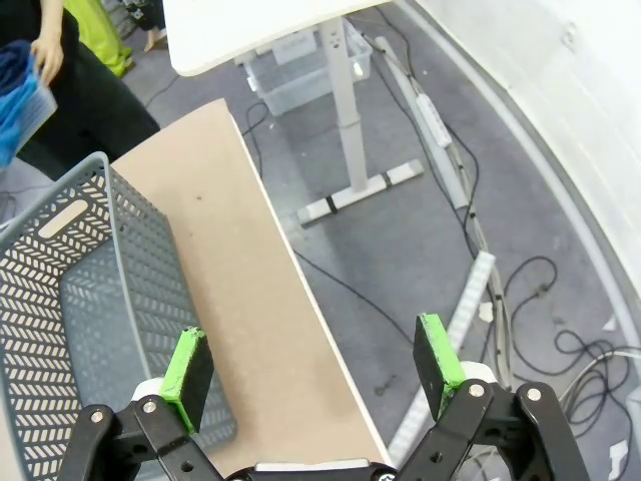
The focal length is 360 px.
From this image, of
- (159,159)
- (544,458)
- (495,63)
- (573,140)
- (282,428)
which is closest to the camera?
(544,458)

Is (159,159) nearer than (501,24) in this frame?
Yes

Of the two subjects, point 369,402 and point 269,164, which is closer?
point 369,402

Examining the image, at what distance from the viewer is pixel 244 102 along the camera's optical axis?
63.51 inches

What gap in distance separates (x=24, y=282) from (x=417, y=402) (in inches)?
44.01

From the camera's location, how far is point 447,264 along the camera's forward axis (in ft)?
4.05

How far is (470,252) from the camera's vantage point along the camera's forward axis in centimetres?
123.1

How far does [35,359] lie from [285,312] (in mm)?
309

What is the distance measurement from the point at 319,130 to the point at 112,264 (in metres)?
1.24

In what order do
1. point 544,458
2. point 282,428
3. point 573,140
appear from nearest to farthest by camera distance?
point 544,458 → point 282,428 → point 573,140

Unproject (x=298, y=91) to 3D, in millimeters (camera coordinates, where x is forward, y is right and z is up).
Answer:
(1455, -89, 679)

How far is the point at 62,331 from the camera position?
383mm

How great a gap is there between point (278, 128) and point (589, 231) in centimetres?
137.4

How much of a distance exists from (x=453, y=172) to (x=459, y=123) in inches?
10.02

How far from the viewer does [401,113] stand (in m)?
1.46

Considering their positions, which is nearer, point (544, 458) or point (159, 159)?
point (544, 458)

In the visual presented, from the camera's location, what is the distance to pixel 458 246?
124.6 cm

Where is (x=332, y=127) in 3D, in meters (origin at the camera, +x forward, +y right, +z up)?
(1.489, 0.052, 0.521)

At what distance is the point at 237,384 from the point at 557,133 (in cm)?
139.1

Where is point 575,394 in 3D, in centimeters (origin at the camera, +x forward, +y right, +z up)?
(99.3, 91.3, -51.4)

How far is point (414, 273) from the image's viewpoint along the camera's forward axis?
1247 millimetres

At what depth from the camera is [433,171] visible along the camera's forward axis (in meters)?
1.35

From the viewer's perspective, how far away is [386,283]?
1255 millimetres
